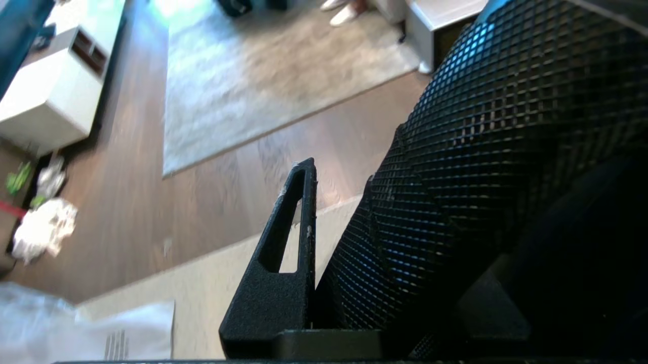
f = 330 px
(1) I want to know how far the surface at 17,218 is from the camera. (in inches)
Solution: Roughly 82.5 in
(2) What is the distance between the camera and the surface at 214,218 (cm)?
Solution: Roughly 159.8 cm
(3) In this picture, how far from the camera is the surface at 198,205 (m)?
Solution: Roughly 1.672 m
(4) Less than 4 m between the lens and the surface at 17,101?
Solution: Yes
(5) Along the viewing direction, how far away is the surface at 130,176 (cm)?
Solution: Roughly 195.1 cm
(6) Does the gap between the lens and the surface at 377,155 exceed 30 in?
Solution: Yes
